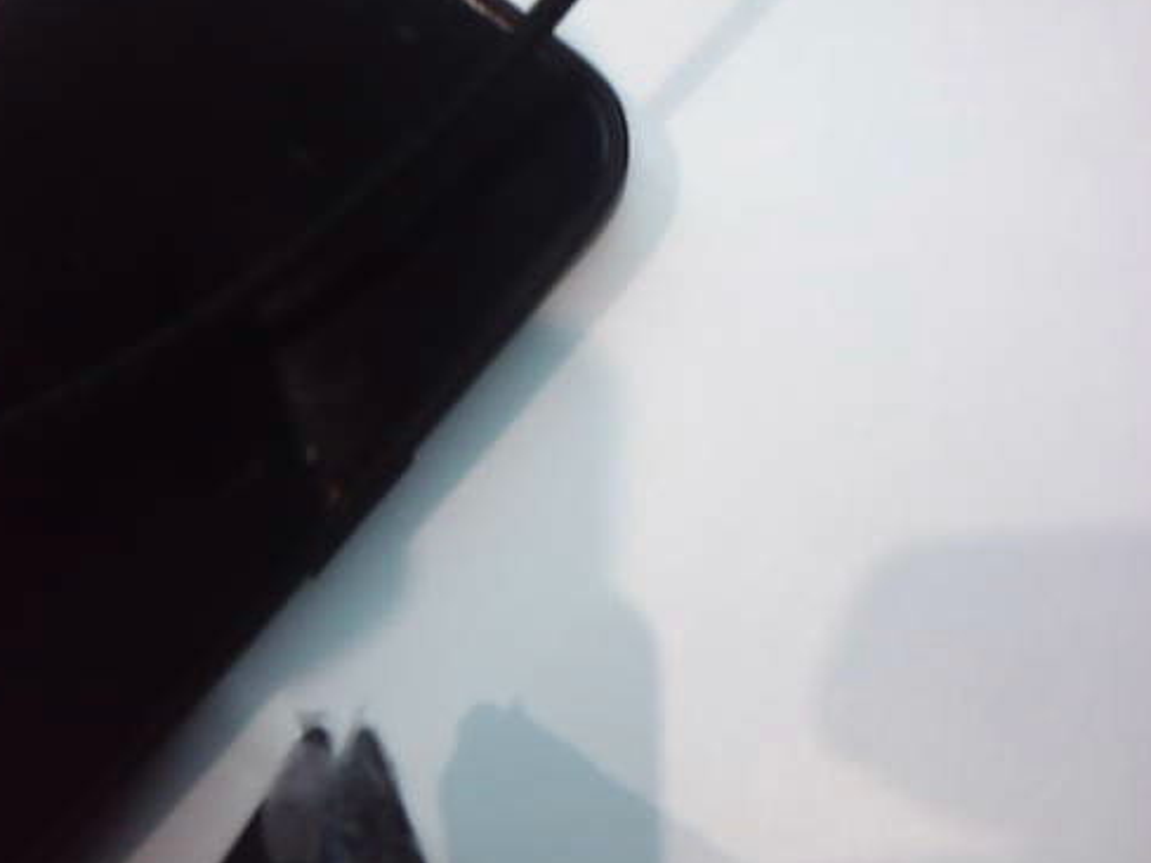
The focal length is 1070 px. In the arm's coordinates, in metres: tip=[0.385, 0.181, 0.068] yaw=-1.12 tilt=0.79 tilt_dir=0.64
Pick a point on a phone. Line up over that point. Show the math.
Phone: pixel (116, 376)
Going straight down, the gripper lands at: (411, 698)
Error right in the image ≈ -0.035 m
Error up in the image ≈ 0.037 m
Image right, in the arm's axes = (cos(yaw), sin(yaw)) = (cos(-1.12), sin(-1.12)) = (0.436, -0.900)
Image up, in the arm's axes = (-sin(yaw), cos(yaw)) = (0.900, 0.436)
Move = error right · image right + error up · image up = -0.035 · (0.436, -0.900) + 0.037 · (0.900, 0.436) = (0.018, 0.048) m
Target = tip + move = (0.385, 0.181) + (0.018, 0.048) = (0.403, 0.229) m
Length of the move = √(0.018² + 0.048²) = 0.051 m
Already lined up (within 0.02 m)? 0.051 ≥ 0.02, so no
